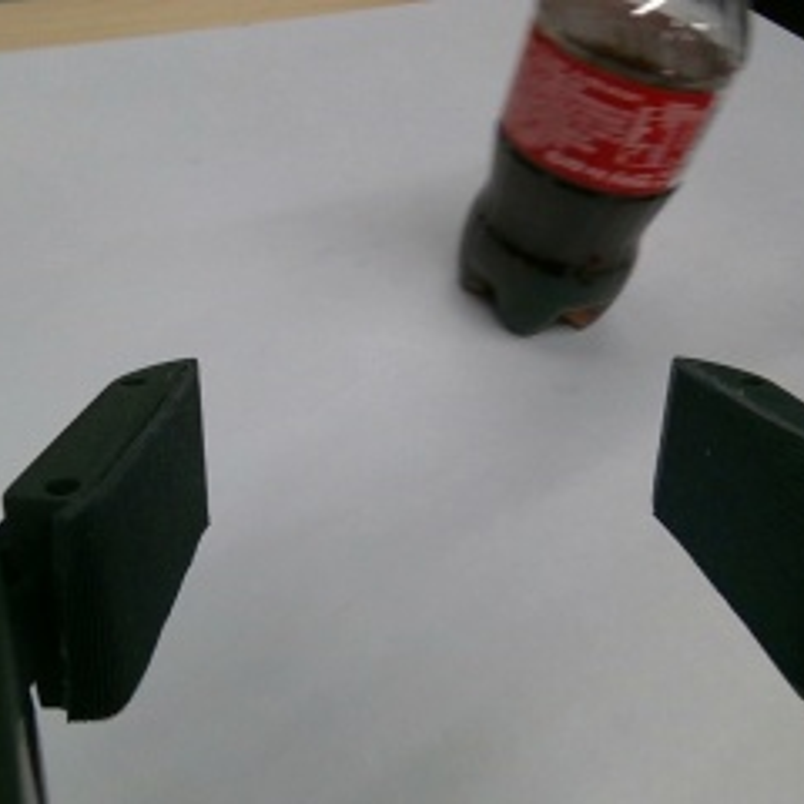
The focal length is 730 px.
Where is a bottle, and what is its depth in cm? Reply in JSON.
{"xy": [628, 61], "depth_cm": 19.9}
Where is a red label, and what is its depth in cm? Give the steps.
Pixel: (604, 128)
Edges: (513, 90), (686, 154)
Size in pixels = sqrt((686 - 513)^2 + (154 - 90)^2) = 184 px
Actual size ≈ 5.5 cm
Depth = focal length * actual size / size in pixels = 730 * 5.5 / 184 = 21.8 cm
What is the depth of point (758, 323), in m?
0.299
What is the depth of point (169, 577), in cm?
8.8
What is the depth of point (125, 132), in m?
0.301
